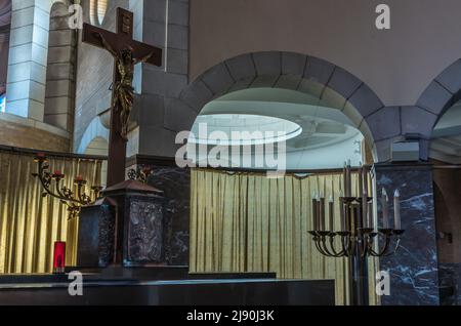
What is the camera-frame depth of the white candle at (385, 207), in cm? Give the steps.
Edges: (384, 187), (385, 228)
Real size across the line of sight ≈ 26.7 cm
Size in the image = sqrt((385 - 384)^2 + (228 - 187)^2) = 41 px
Focal length ≈ 570 px
Depth = focal length * real size / size in the image = 570 * 26.7 / 41 = 371.2 cm
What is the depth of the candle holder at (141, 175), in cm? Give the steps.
Edges: (127, 173), (152, 173)
Real size across the line of sight ≈ 25.7 cm
Size in the image = 152 - 127 = 25 px
Depth = focal length * real size / size in the image = 570 * 25.7 / 25 = 586.0 cm
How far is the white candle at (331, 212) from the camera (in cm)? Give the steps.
Edges: (330, 197), (331, 231)
Real size across the line of sight ≈ 26.4 cm
Size in the image = sqrt((331 - 330)^2 + (231 - 197)^2) = 34 px
Depth = focal length * real size / size in the image = 570 * 26.4 / 34 = 442.6 cm
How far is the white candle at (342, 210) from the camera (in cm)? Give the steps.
Edges: (341, 190), (343, 231)
Real size across the line of sight ≈ 27.8 cm
Size in the image = sqrt((343 - 341)^2 + (231 - 190)^2) = 41 px
Depth = focal length * real size / size in the image = 570 * 27.8 / 41 = 386.5 cm
